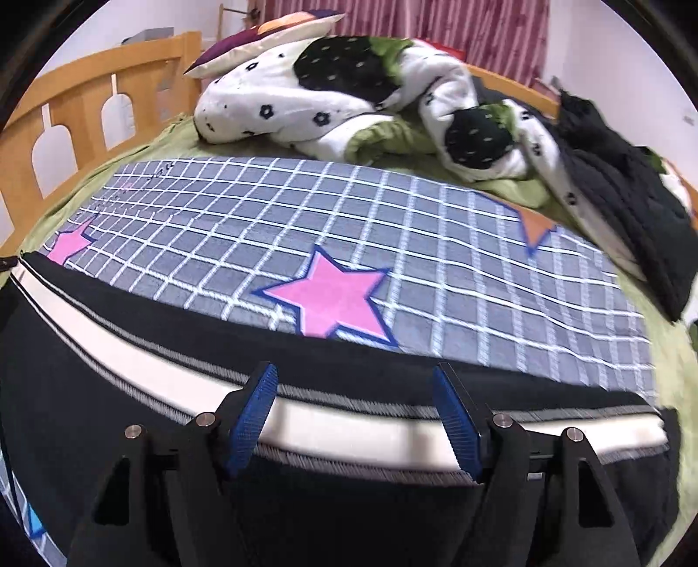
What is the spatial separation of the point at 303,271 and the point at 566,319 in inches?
11.52

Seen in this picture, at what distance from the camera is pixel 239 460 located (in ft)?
0.214

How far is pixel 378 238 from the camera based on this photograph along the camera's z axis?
0.282 m

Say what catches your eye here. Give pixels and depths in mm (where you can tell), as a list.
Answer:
- pink star (336,297): 226 mm
- dark garment (619,183)
- purple-and-cream pillow (261,39)
- wooden bed rail (87,100)
- grey checked mat (392,244): 278 mm

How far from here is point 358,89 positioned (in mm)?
336

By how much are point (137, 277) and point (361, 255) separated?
24.4 centimetres

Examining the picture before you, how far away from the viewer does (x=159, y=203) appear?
12.27 inches

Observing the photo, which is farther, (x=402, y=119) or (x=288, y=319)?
(x=402, y=119)

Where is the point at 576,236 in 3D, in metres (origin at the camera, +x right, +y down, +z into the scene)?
(0.362, -0.099, 0.320)

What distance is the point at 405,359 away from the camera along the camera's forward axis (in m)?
0.181

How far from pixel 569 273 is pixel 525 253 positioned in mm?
72

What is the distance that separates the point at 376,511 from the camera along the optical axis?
10.9cm

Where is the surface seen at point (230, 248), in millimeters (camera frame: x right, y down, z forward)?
(-128, -51, 257)

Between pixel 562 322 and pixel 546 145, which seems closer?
pixel 562 322

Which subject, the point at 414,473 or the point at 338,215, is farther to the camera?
the point at 338,215

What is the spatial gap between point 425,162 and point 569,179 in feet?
0.955

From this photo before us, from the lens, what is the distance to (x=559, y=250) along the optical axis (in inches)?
11.25

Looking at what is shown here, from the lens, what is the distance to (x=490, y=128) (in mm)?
332
